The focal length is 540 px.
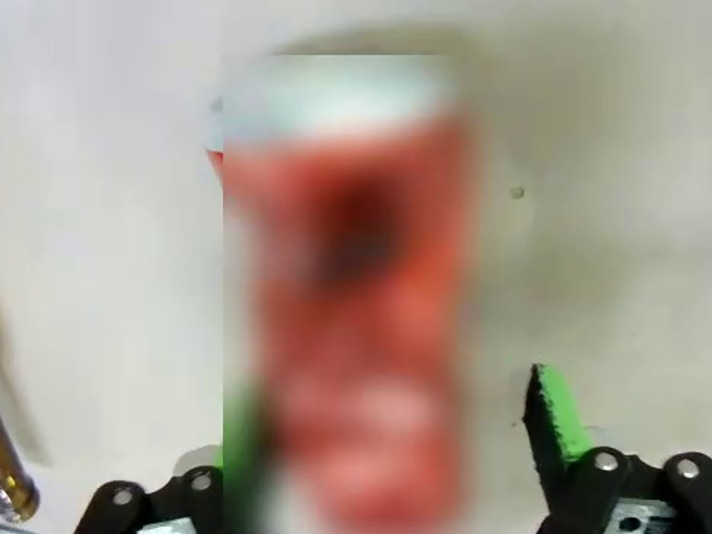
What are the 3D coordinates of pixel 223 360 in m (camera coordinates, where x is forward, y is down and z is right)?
(0.175, 0.031, -0.044)

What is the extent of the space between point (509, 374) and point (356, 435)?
74mm

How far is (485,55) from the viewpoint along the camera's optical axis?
0.12m

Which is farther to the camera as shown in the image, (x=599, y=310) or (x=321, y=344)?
(x=599, y=310)

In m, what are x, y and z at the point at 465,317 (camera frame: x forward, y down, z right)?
(0.153, 0.015, 0.031)

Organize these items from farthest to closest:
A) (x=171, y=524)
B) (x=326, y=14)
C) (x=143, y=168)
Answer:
(x=143, y=168), (x=326, y=14), (x=171, y=524)

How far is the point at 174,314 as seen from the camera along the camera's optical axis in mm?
168

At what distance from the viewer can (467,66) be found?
11.9 centimetres

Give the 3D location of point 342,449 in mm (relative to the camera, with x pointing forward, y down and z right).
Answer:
(106, 37, -3)

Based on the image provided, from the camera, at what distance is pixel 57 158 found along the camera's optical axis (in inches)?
5.69

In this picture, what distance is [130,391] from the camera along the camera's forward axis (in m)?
0.19

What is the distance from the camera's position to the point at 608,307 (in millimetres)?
147

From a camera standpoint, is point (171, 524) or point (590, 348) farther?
point (590, 348)

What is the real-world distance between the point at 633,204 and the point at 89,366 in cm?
19.2

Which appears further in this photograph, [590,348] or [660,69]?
[590,348]

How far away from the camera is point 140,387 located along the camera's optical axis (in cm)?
19.0

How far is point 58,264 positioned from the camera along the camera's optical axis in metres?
0.17

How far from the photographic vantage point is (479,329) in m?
0.15

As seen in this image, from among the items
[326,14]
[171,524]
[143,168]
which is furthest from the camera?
[143,168]

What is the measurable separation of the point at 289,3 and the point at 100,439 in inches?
7.60

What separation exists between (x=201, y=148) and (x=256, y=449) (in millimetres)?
78

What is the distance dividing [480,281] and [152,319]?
106 mm

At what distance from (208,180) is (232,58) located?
0.112 ft
